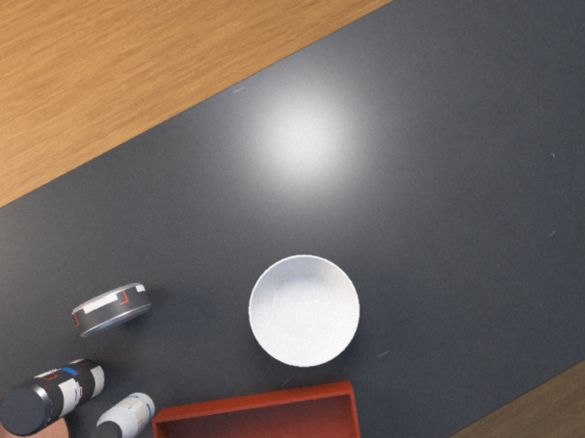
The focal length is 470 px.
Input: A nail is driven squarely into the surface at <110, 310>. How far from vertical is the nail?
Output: About 19°
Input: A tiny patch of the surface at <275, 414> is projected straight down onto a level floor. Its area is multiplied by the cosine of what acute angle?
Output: About 0°
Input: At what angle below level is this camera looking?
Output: About 84°
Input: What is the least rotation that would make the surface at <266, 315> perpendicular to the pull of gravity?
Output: About 49°
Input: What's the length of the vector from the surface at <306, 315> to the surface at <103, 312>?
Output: About 24.1 centimeters
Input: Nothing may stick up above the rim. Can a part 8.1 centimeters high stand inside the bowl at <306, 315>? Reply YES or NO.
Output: NO
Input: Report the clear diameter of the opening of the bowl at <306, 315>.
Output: About 12.7 centimeters
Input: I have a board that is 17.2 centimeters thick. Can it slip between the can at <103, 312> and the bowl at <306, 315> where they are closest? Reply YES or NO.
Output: NO
